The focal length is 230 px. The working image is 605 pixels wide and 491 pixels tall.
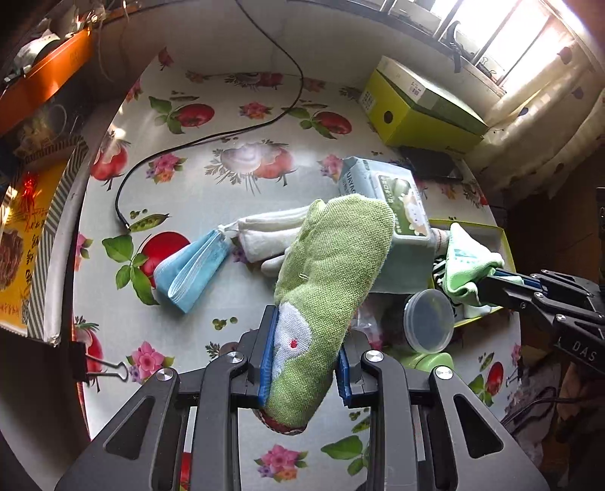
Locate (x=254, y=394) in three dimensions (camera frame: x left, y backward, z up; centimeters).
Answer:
(1.6, -6.7, -4.7)

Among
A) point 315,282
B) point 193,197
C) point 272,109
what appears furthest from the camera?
point 272,109

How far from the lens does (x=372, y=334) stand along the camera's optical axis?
0.772ft

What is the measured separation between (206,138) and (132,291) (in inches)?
9.19

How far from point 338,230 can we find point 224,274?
176 millimetres

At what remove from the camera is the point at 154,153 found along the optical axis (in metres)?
0.27

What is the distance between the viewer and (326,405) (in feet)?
0.70

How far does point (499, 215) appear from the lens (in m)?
0.65

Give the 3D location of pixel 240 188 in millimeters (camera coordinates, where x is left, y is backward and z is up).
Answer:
(77, -280, 83)

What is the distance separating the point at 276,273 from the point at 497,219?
901 millimetres

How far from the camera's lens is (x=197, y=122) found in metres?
0.30

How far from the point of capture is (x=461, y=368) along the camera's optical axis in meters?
0.26

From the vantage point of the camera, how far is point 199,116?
1.022 ft

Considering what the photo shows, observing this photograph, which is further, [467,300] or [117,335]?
[117,335]

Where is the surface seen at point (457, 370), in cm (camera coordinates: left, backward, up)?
(-23.6, -25.9, -17.6)

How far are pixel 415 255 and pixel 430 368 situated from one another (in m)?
0.13

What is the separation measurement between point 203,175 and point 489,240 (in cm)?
53.8

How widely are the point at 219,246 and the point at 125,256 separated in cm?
12.2

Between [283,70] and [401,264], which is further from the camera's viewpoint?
[283,70]

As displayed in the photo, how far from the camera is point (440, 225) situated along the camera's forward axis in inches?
12.08

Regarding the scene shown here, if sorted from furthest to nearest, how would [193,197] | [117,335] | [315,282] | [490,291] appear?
[193,197] → [117,335] → [490,291] → [315,282]

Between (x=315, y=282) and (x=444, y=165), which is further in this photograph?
(x=444, y=165)

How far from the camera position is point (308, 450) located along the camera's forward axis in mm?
190
